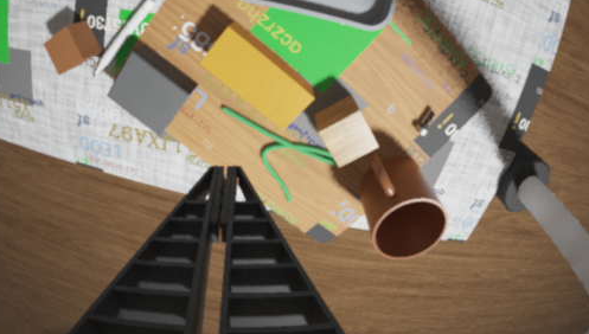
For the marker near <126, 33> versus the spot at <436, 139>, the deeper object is the spot at <436, 139>.
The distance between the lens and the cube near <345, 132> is 0.329 meters.
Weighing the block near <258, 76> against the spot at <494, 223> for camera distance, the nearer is the block near <258, 76>.
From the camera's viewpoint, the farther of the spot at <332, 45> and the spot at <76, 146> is the spot at <76, 146>.
